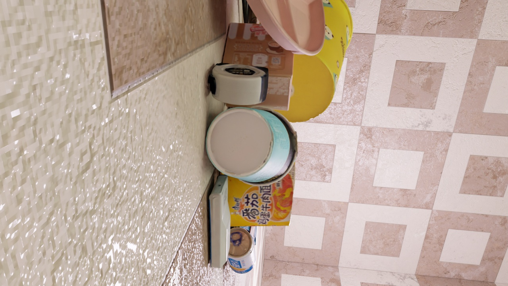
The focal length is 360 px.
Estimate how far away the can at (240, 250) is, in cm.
63.7
